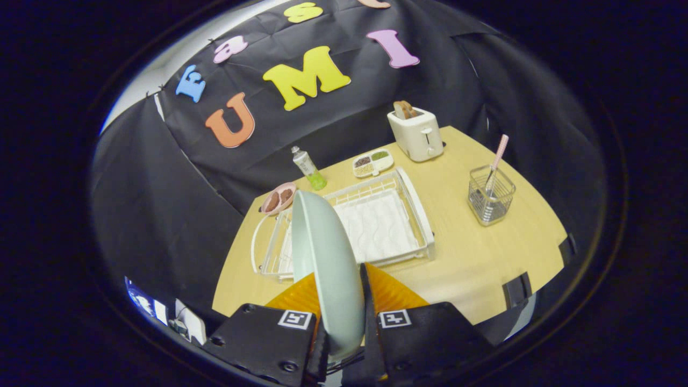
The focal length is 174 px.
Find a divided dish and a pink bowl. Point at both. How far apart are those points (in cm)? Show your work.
Divided dish: at (372, 162), depth ≈ 69.5 cm
Pink bowl: at (278, 198), depth ≈ 79.6 cm
Difference in the image plane ≈ 47.0 cm
Depth difference = 79.6 - 69.5 = 10.1 cm
Total distance = √(difference in the image plane² + depth difference²) = √(47.0² + 10.1²) = 48.1 cm
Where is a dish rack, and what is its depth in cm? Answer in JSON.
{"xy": [370, 223], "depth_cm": 43.6}
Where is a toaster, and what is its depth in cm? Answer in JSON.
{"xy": [416, 134], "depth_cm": 49.0}
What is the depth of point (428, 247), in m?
0.247
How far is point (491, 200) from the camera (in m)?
0.240
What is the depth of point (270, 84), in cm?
59.0
